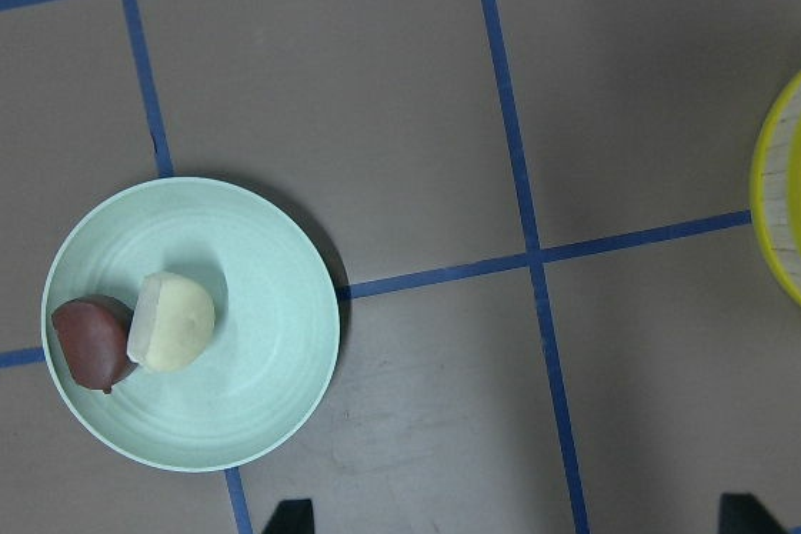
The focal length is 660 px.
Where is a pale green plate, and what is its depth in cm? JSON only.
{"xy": [214, 414], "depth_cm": 47.4}
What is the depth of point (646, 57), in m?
0.464
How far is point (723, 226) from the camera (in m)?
0.474
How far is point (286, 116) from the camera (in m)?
0.463
